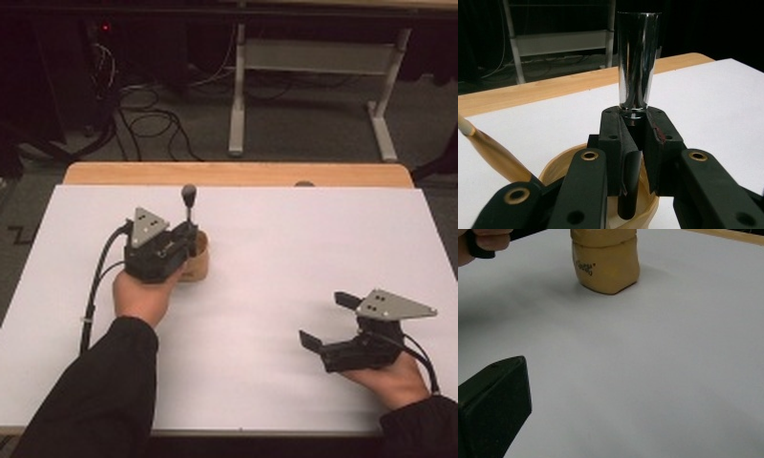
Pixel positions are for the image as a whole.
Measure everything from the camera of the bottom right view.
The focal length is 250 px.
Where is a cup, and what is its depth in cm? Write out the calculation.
Position in the image: (607, 256)
Endpoints: (573, 258), (637, 253)
Size in pixels = sqrt((637 - 573)**2 + (258 - 253)**2) = 64 px
True size ~ 7.6 cm
Distance from the camera = focal length * true size / size in pixels = 250 * 7.6 / 64 = 29.7 cm
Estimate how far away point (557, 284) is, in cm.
33.6
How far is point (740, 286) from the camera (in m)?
0.29
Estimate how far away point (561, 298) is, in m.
0.31
